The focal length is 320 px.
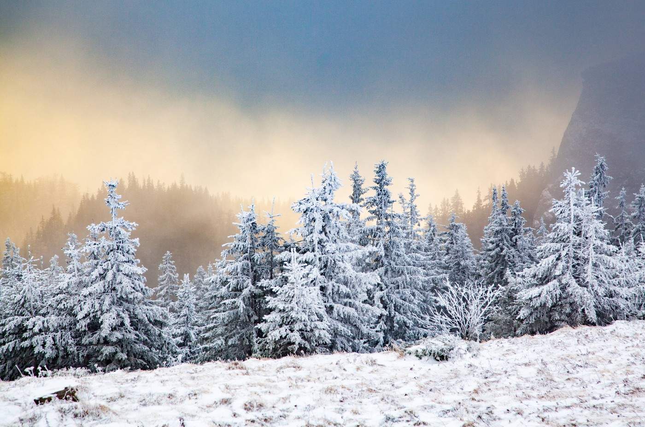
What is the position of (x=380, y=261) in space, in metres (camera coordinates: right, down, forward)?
(4.47, 3.66, 24.84)

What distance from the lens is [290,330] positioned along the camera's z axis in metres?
15.4

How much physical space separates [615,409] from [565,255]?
614 inches

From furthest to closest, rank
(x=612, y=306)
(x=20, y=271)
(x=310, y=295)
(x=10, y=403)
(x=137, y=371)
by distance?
(x=20, y=271)
(x=612, y=306)
(x=310, y=295)
(x=137, y=371)
(x=10, y=403)

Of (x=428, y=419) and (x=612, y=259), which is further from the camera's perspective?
(x=612, y=259)

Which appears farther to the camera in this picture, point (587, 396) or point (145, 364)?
point (145, 364)

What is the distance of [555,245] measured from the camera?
19.2 meters

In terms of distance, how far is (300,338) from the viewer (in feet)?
48.0

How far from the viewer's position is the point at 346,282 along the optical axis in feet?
62.8

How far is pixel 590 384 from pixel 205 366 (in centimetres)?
1139

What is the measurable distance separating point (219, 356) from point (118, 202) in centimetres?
1166

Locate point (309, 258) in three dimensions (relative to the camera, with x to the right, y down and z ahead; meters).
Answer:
(-0.70, 2.48, 17.84)

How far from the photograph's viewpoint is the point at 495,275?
3469 cm

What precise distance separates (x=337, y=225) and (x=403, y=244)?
29.2 feet

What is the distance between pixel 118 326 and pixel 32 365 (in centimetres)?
624

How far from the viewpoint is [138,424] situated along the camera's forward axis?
20.6 feet

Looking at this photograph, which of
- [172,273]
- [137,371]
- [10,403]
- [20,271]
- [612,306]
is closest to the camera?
[10,403]

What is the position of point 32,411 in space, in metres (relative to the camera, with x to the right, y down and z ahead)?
(-5.51, 3.76, 6.14)

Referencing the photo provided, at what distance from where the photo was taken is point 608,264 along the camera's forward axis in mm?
18406

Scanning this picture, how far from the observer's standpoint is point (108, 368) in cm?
1739

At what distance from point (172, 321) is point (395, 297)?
16765mm

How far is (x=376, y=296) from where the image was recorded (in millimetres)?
23047

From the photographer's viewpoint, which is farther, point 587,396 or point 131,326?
point 131,326
